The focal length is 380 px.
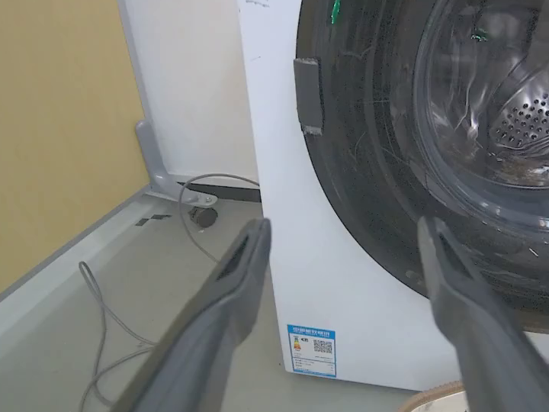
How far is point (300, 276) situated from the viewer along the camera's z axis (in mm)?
468

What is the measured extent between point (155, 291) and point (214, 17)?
62.4 centimetres

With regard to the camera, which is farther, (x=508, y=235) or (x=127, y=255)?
(x=127, y=255)

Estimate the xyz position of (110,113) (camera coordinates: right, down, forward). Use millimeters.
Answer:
(-375, -215, 952)

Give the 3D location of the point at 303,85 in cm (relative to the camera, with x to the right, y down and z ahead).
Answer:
(2.3, -9.7, 30.2)

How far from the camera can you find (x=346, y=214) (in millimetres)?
358

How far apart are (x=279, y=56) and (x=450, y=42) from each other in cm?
14.9

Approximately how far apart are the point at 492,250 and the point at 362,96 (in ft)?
0.668

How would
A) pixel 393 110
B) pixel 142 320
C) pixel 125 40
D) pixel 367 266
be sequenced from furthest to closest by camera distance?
pixel 125 40 → pixel 142 320 → pixel 367 266 → pixel 393 110

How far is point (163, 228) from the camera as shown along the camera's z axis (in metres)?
1.065

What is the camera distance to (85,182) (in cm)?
91.7

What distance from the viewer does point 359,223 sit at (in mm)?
360

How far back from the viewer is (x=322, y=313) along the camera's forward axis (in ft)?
1.614

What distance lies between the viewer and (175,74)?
999 mm

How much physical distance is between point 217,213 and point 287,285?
1.967ft

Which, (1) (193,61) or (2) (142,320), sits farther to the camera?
(1) (193,61)

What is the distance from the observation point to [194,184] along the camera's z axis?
1155 millimetres

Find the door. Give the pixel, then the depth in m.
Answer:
(364,170), 0.334 m
